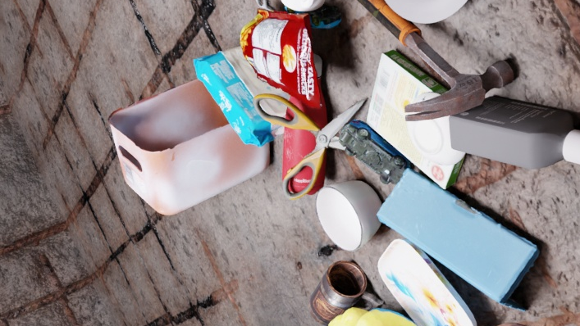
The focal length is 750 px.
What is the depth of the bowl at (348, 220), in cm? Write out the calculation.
Edge pixels: (349, 180), (349, 251)
Real span across the line of sight ≈ 11.6 cm
Span in the image = 251 − 180 = 71 px
Distance = focal length × real span ÷ span in the image = 750 × 11.6 ÷ 71 = 122.5 cm
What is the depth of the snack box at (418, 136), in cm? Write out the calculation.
Edge pixels: (375, 78), (464, 158)
Real span across the line of sight ≈ 16.9 cm
Span in the image = √((464 − 375)² + (158 − 78)²) = 120 px
Distance = focal length × real span ÷ span in the image = 750 × 16.9 ÷ 120 = 105.6 cm
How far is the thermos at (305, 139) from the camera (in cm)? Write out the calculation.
Edge pixels: (315, 54), (312, 193)
Real span across the line of sight ≈ 23.1 cm
Span in the image = √((315 − 312)² + (193 − 54)²) = 139 px
Distance = focal length × real span ÷ span in the image = 750 × 23.1 ÷ 139 = 124.6 cm
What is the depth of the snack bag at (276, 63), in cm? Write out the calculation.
Edge pixels: (304, 14), (304, 101)
Real span across the line of sight ≈ 13.6 cm
Span in the image = 101 − 14 = 87 px
Distance = focal length × real span ÷ span in the image = 750 × 13.6 ÷ 87 = 117.2 cm
